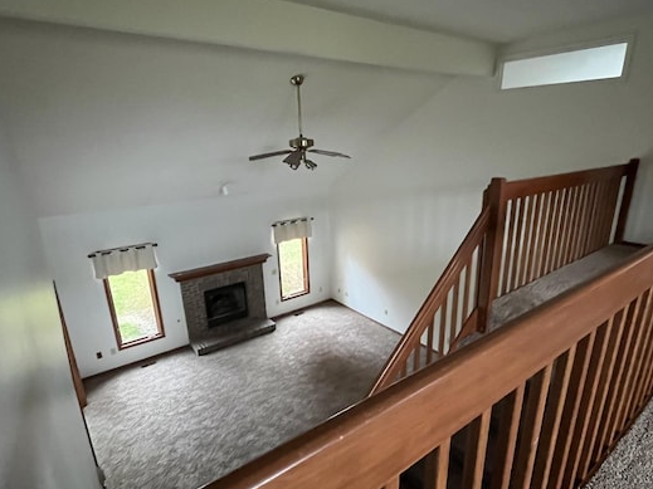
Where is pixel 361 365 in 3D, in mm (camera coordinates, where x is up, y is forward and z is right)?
(-1972, 6041, 580)

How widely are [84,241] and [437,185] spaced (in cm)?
516

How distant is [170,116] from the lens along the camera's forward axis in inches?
153

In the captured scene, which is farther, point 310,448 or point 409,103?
point 409,103

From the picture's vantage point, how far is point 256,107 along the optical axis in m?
4.20

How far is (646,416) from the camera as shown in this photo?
1558mm

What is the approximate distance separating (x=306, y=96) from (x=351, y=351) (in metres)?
4.13

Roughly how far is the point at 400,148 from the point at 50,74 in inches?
167

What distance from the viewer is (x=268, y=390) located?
5517 mm

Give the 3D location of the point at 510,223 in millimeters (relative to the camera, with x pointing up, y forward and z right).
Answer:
(135, 2431, 1194)

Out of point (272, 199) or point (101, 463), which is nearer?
point (101, 463)

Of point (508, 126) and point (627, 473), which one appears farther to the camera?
point (508, 126)

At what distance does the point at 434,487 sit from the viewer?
684mm

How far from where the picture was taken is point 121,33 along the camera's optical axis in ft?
9.17

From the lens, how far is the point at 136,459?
174 inches

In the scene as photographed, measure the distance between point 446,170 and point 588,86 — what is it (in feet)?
6.09

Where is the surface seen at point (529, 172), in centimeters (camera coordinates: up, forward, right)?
(80, 427, 230)

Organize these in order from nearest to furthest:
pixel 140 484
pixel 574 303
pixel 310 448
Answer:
1. pixel 310 448
2. pixel 574 303
3. pixel 140 484

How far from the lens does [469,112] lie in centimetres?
478

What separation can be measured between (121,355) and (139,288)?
112cm

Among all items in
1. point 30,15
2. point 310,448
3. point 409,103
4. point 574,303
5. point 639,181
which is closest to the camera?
point 310,448

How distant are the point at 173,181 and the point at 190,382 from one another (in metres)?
3.01

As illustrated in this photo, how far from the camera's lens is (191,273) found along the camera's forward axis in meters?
6.54
